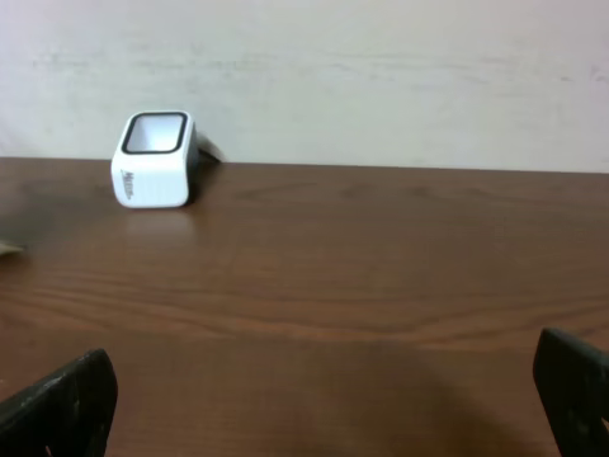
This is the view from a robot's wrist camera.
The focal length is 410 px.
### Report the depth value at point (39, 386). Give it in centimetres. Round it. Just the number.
7

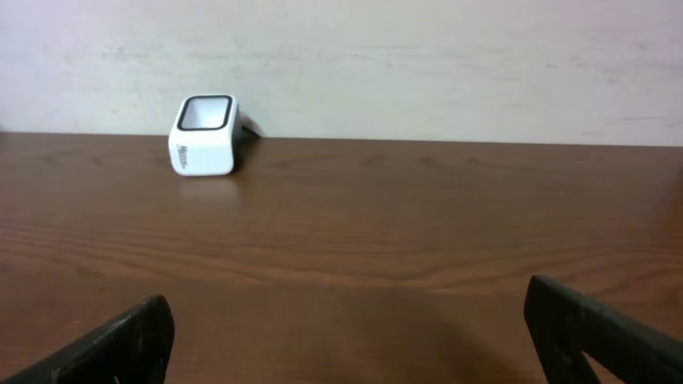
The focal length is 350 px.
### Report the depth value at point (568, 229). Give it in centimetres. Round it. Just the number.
39

